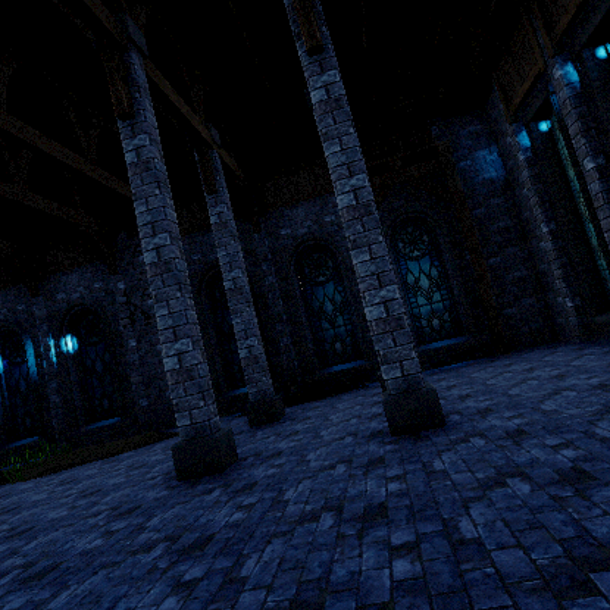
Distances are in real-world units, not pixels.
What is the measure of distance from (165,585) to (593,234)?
1108 cm

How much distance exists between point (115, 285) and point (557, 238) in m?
13.1

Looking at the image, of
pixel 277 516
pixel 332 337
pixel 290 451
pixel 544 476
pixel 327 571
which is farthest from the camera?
pixel 332 337

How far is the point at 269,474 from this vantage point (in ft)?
19.2

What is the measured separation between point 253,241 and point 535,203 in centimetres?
799

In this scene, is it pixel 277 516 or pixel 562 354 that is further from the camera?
pixel 562 354

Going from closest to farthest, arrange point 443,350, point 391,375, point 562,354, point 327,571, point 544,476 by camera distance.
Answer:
point 327,571 → point 544,476 → point 391,375 → point 562,354 → point 443,350

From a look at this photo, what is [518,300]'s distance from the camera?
13.5 meters

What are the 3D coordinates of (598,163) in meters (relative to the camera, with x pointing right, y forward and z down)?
(5.50, 8.98, -2.66)

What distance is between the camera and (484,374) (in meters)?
10.2

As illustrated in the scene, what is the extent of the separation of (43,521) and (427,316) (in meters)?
11.0

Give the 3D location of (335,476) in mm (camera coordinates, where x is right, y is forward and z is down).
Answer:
(311, 5044, 1811)

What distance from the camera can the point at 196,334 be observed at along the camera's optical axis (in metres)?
7.07

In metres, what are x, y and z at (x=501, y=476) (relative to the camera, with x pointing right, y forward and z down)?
(1.58, 3.92, 1.39)

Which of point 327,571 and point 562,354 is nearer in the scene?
point 327,571

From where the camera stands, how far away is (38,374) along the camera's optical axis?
15.6 metres

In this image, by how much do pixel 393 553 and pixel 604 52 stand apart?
370 inches

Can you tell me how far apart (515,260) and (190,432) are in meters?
10.7

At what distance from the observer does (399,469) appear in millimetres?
4780

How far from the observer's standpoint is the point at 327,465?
18.5ft

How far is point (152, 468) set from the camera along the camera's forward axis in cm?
832

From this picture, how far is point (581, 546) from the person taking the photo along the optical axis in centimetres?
262

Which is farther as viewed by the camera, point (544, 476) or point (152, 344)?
point (152, 344)
